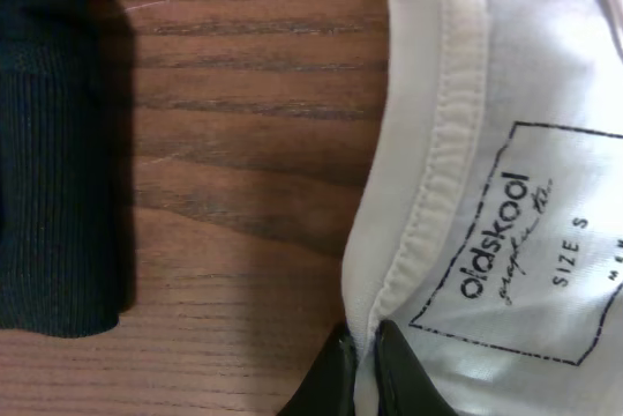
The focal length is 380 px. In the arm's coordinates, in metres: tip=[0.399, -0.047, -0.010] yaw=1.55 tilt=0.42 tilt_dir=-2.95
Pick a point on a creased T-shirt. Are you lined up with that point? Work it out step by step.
Creased T-shirt: at (537, 255)
Spot straight below the gripper: (361, 340)
Offset right in the image ~ 0.043 m
Offset up in the image ~ 0.023 m
Image right, in the arm's axes = (cos(yaw), sin(yaw)) = (cos(1.55), sin(1.55)) = (0.021, 1.000)
Image up, in the arm's axes = (-sin(yaw), cos(yaw)) = (-1.000, 0.021)
Move = offset right * image right + offset up * image up = 0.043 * (0.021, 1.000) + 0.023 * (-1.000, 0.021) = (-0.022, 0.043) m
Target = tip + move = (0.399, -0.047) + (-0.022, 0.043) = (0.377, -0.004) m
Distance to move = sqrt((-0.022)**2 + 0.043**2) = 0.048 m
Lined up (within 0.02 m)? 0.048 >= 0.02, so no
